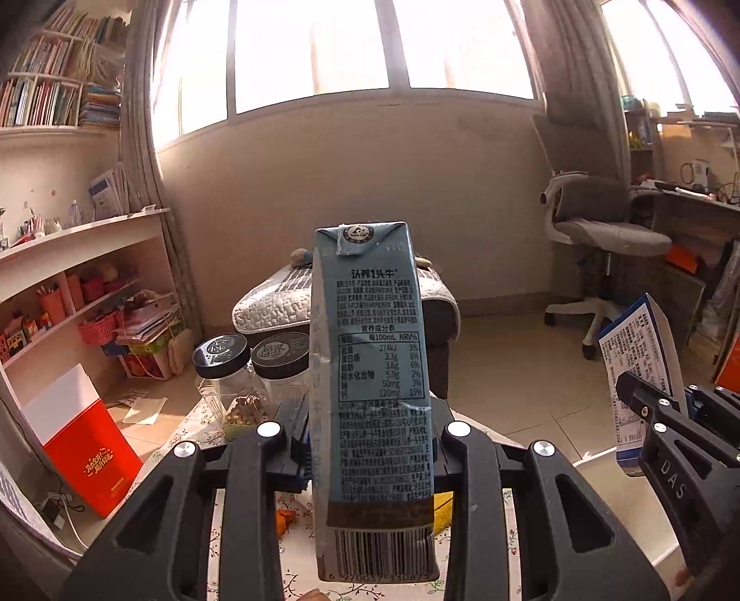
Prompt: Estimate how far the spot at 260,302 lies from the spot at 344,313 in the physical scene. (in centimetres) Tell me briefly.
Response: My estimate is 66.7 centimeters.

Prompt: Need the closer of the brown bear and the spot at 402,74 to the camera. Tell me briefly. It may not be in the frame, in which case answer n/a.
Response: n/a

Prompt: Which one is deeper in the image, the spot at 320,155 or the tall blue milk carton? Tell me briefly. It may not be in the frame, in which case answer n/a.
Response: The spot at 320,155 lies farther out.

